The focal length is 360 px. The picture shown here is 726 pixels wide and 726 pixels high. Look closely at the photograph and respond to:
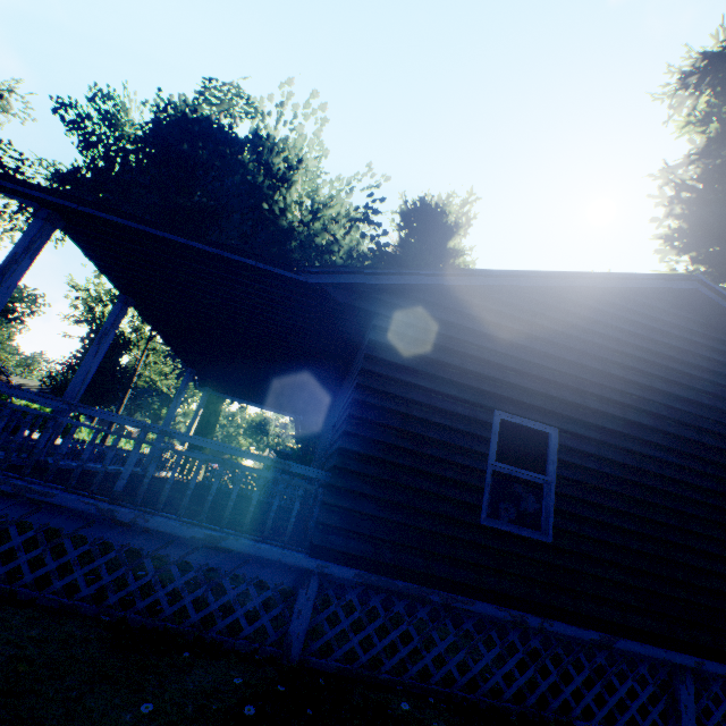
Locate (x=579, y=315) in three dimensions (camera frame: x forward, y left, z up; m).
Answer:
(6.21, -3.70, 0.81)

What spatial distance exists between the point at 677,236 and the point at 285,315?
13.7 meters

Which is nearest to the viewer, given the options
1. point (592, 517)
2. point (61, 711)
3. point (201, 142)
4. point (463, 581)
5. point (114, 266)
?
point (61, 711)

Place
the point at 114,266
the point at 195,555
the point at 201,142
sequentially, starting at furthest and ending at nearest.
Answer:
the point at 201,142 → the point at 114,266 → the point at 195,555

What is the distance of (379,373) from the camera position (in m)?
5.26

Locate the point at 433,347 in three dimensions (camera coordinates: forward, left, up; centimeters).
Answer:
(554, -108, 23)

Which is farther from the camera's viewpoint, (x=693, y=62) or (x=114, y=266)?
(x=693, y=62)

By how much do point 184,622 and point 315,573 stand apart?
1.50 m

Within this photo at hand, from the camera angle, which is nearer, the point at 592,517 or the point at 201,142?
the point at 592,517

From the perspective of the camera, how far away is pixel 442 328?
5.68m

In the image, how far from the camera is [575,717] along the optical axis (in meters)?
4.45

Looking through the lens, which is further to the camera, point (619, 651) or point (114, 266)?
point (114, 266)

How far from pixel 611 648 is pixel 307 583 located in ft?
13.2

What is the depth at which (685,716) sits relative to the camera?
14.8ft

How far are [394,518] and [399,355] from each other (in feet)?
7.36

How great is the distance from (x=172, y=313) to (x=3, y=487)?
14.8ft

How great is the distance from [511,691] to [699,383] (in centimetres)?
565

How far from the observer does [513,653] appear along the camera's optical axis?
666 centimetres

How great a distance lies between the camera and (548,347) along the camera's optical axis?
5898 millimetres

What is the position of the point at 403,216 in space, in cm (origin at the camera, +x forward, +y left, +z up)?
(2203, -244, 892)

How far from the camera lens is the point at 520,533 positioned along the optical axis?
4.86 m

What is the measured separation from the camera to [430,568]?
4.55m

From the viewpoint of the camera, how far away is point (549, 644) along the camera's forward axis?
4.60m
